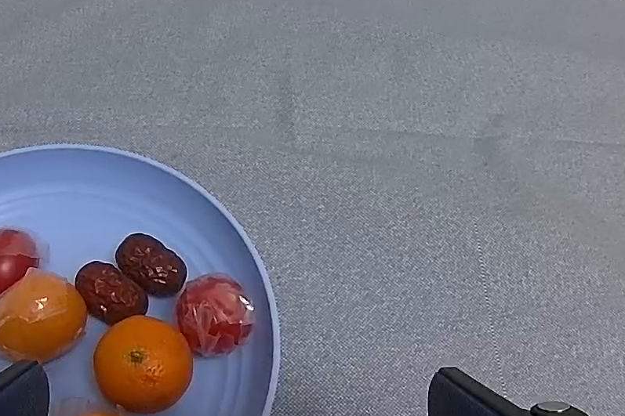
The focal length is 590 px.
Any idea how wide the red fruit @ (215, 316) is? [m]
about 0.027 m
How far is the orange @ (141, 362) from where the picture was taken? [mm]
about 206 mm
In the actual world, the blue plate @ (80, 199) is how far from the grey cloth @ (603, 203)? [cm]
about 28.2 cm
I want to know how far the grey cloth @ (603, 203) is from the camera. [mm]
about 289 mm
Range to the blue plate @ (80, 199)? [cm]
about 27.5 cm
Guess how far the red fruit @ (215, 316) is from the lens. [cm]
about 21.7 cm
